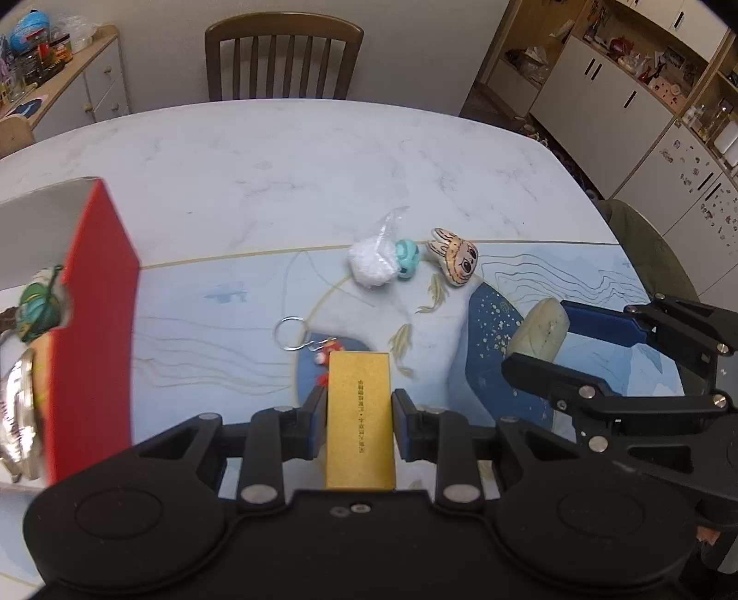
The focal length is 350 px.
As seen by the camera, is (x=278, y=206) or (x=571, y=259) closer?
(x=278, y=206)

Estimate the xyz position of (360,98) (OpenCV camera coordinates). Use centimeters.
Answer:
(-0.9, -79.1, 107.5)

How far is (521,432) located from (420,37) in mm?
1270

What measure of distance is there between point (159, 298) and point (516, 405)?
329 millimetres

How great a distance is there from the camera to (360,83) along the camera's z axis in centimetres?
102.0

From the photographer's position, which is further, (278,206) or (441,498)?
(278,206)

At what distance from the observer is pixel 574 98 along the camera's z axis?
162.7 cm

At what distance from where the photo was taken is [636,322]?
0.445 feet

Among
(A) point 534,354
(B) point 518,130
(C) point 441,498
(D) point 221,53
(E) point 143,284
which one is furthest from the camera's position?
(B) point 518,130

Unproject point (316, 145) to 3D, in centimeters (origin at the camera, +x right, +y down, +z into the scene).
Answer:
(-5.8, -21.4, 39.4)

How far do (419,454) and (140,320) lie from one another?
9.94 inches

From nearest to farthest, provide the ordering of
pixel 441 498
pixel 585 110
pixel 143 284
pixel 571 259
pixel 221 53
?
1. pixel 441 498
2. pixel 143 284
3. pixel 571 259
4. pixel 221 53
5. pixel 585 110

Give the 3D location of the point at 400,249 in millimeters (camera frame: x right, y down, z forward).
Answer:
(33, -59, 302)

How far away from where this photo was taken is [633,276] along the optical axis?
43.5 centimetres

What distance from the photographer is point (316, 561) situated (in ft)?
0.143

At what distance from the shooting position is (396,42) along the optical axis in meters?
0.888

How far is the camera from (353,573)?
4.1 cm

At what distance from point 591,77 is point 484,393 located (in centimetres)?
239.6

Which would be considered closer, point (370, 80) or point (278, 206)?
point (278, 206)

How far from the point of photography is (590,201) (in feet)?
1.660

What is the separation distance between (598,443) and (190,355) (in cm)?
26.3

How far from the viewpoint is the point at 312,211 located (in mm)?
338

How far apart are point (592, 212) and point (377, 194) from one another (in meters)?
0.406
